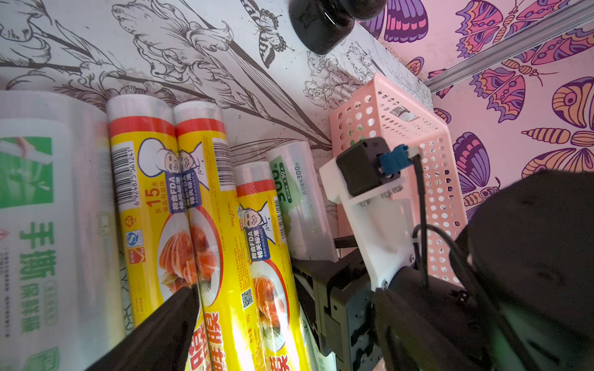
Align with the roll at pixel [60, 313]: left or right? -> left
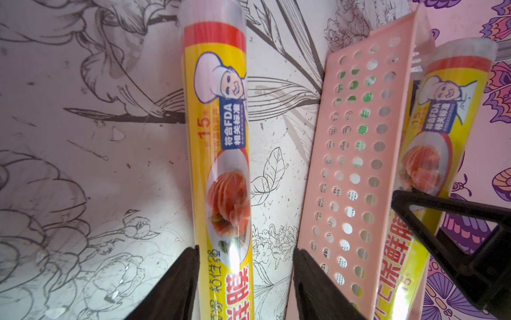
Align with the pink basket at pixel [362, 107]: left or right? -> right
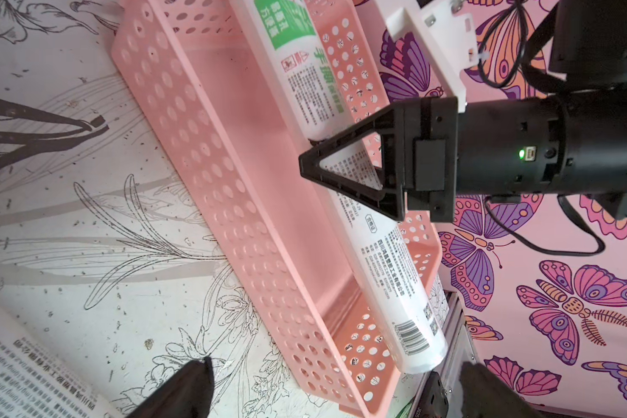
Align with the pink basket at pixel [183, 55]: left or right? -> left
